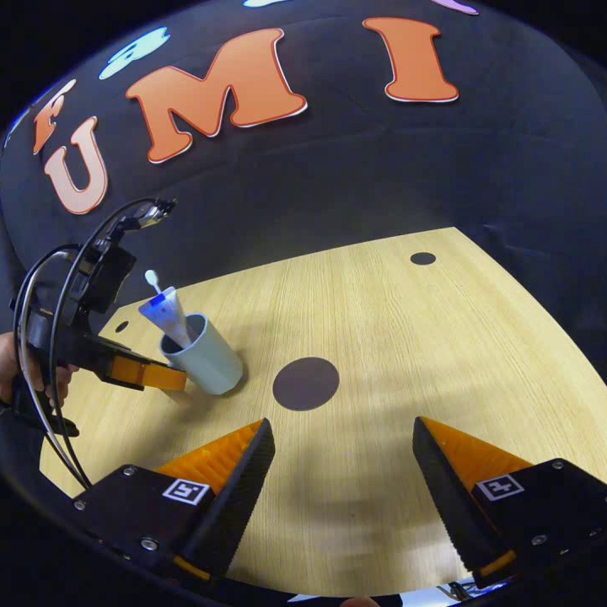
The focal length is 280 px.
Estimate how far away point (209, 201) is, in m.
0.53
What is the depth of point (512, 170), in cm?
41.5
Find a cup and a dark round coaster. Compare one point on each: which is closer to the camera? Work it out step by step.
Cup: pixel (210, 361), depth ≈ 30.7 cm
Dark round coaster: pixel (305, 384), depth ≈ 35.0 cm
Comparison: 30.7 < 35.0
Closer: cup
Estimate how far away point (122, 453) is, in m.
0.31
